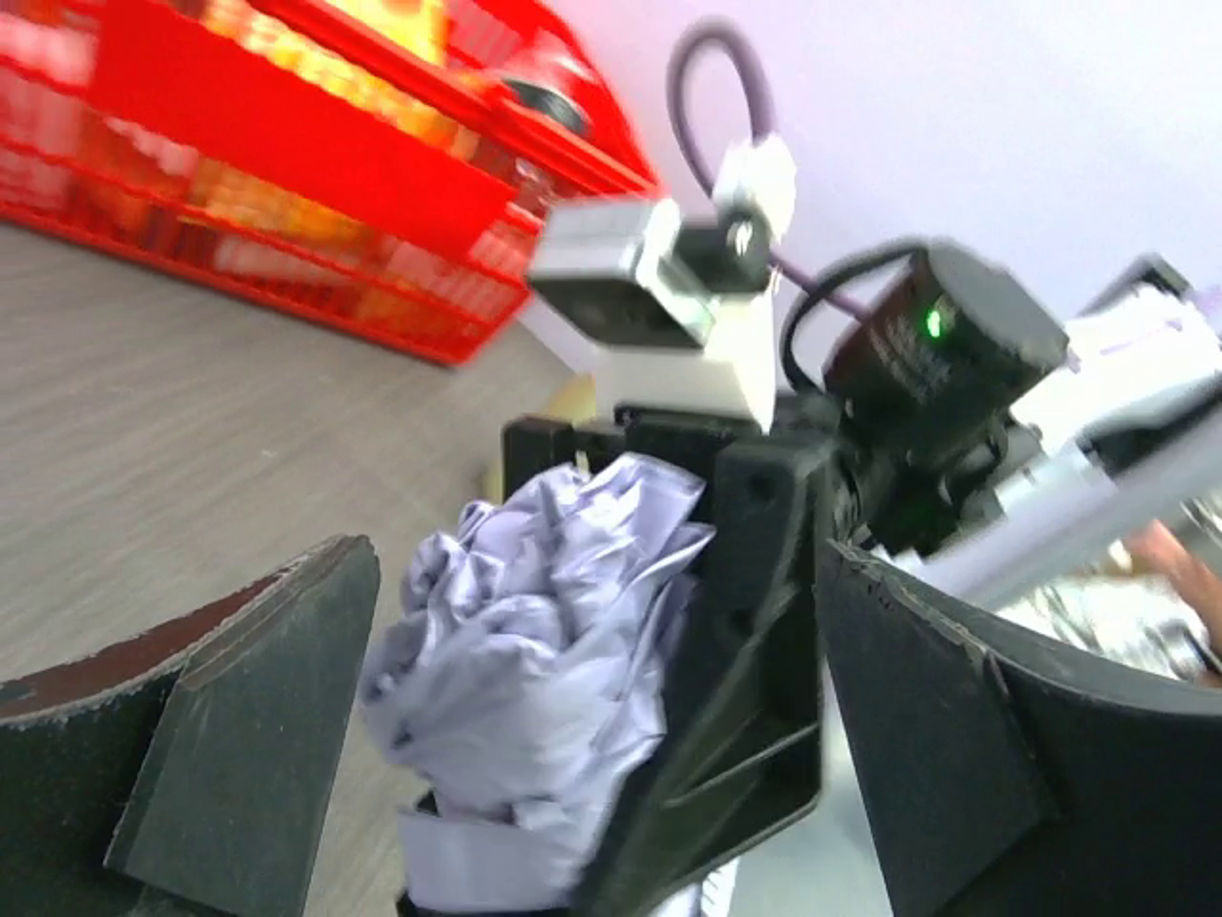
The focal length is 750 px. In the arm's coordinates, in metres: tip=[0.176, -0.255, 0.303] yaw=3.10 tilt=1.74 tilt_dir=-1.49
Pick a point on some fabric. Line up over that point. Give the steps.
Fabric: pixel (510, 686)
Spot straight below the gripper: (532, 618)
Error right in the picture ≈ 0.000 m
Error up in the picture ≈ -0.012 m
Picture right, in the arm's axes = (cos(yaw), sin(yaw)) = (cos(3.10), sin(3.10)) = (-0.999, 0.042)
Picture up, in the arm's axes = (-sin(yaw), cos(yaw)) = (-0.042, -0.999)
Move = error right × picture right + error up × picture up = 0.000 × (-0.999, 0.042) + (-0.012) × (-0.042, -0.999) = (0.001, 0.012) m
Goal = tip + move = (0.176, -0.255) + (0.001, 0.012) = (0.177, -0.243) m
Length of the move = √(0.001² + 0.012²) = 0.012 m
Lined up before the move (within 0.02 m)? 0.012 < 0.02, so yes
